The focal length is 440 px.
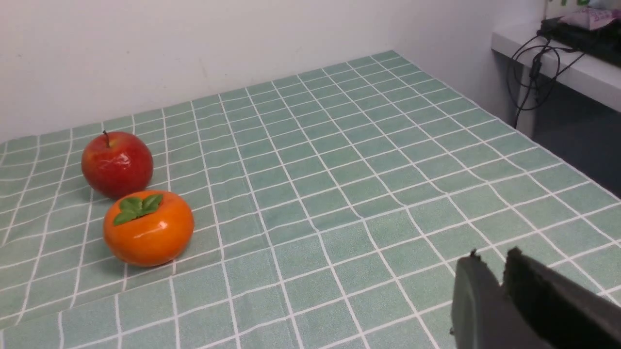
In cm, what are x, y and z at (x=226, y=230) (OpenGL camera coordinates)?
(-10.2, -5.2, -48.0)

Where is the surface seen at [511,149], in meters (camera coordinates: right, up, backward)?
(0.224, 0.039, -0.518)

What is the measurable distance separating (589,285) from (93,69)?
725 millimetres

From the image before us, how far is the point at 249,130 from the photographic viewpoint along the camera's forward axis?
657 mm

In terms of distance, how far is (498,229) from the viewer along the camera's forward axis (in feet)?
1.376

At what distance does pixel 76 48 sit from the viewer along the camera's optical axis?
0.680 meters

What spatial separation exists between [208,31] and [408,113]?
1.158 ft

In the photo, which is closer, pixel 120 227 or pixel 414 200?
pixel 120 227

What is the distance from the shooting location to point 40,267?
0.478m

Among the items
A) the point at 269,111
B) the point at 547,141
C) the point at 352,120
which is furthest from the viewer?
the point at 547,141

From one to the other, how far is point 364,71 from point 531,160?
0.362 metres

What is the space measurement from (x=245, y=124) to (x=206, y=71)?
0.152 m

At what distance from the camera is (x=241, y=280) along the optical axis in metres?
0.412

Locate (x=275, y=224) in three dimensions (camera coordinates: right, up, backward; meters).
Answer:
(-0.048, -0.045, -0.476)

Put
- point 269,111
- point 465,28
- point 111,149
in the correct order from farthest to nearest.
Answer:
point 465,28 > point 269,111 > point 111,149

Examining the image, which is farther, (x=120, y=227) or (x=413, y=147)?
(x=413, y=147)

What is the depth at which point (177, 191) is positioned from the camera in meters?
0.556

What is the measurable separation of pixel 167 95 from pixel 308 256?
0.477 meters

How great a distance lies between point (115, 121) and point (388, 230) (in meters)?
0.545

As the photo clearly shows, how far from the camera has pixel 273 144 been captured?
61.4cm

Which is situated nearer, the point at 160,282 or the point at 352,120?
the point at 160,282

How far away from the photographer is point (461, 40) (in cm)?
84.3

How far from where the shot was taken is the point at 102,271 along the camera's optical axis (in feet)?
1.506
